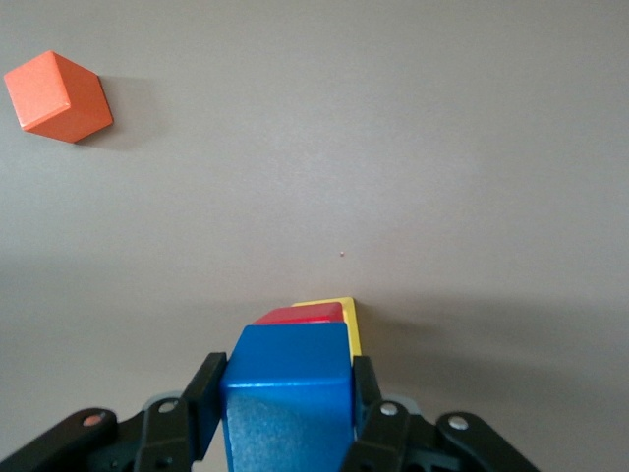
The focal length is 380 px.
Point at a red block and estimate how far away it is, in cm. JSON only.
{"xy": [301, 316], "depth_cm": 22.1}
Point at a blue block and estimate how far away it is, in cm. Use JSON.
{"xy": [289, 392], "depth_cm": 13.5}
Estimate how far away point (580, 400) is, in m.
0.275
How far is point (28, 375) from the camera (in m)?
0.373
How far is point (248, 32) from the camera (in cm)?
32.0
